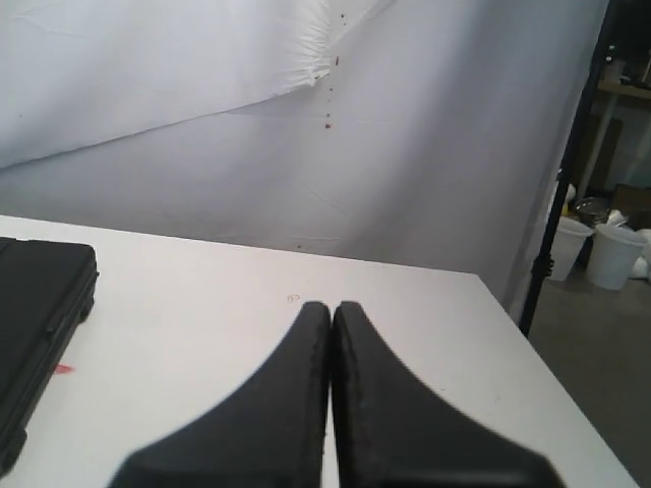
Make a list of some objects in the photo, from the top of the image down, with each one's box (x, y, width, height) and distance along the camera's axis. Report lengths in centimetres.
black metal pole: [519, 0, 100, 337], 101.7 cm
white plastic sheet: [0, 0, 330, 167], 87.5 cm
white plastic sheet: [0, 0, 607, 317], 97.7 cm
wooden shelf: [598, 81, 53, 19], 342.4 cm
white plastic bucket: [549, 217, 44, 64], 264.1 cm
white plastic bucket: [587, 224, 60, 67], 266.1 cm
black case: [0, 238, 98, 238], 43.1 cm

